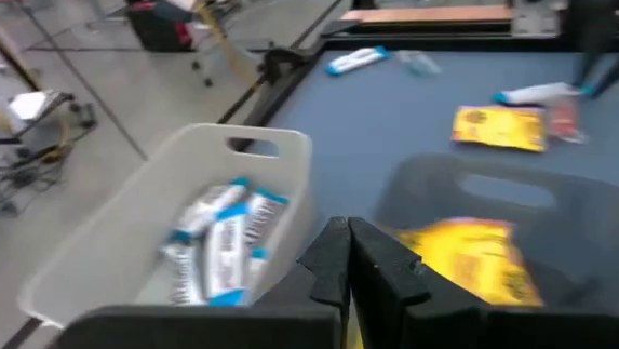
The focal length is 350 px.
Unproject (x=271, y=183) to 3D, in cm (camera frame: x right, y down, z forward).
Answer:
(-3.6, 0.8, 33.4)

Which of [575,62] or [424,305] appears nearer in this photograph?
[424,305]

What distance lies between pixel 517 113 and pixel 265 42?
259.2 centimetres

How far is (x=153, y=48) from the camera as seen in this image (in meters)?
3.133

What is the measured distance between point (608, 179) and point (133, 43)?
3.961 m

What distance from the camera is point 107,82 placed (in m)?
2.879

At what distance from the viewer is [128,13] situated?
9.759 feet

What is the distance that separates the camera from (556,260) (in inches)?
9.73

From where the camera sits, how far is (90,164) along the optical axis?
2035mm

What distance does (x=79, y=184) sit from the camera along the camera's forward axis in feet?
6.266

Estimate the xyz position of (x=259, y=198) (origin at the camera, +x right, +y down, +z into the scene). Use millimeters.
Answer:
(-46, 22, 327)

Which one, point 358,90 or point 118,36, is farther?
point 118,36

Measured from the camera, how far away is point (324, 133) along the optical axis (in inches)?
16.35

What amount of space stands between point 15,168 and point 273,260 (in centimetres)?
253.6

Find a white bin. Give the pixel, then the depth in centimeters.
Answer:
[130,245], 29.1 centimeters

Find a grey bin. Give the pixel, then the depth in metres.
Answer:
(605, 214), 0.267 metres

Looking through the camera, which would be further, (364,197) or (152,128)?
(152,128)

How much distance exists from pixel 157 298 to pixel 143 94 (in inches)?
103.14

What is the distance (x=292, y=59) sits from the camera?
537 mm
